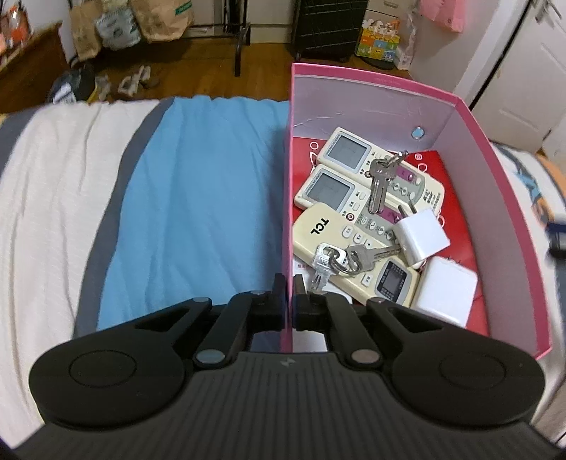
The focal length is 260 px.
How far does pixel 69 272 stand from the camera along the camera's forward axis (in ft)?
0.646

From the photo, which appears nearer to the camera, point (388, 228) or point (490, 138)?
point (388, 228)

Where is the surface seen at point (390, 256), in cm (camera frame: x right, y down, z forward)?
(9.0, 3.2, 21.3)

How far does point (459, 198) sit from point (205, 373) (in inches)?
11.90

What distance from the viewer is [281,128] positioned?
1.064 feet

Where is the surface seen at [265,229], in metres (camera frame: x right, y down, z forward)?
(-0.019, 0.011, 0.252)

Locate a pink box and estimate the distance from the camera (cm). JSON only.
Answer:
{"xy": [502, 198], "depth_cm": 18.5}

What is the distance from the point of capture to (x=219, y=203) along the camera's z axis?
260 mm

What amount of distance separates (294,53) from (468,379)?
1.491m

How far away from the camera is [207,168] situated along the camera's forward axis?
0.281m

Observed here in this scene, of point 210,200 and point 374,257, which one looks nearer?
point 374,257

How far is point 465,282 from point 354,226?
0.113m

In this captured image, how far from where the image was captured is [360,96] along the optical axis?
24.9 cm

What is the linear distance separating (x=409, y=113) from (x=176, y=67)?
1.263 meters

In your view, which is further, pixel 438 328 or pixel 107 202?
pixel 107 202

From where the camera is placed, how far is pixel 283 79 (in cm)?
111.1

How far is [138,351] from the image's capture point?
0.178 feet

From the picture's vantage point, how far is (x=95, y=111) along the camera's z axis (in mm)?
321
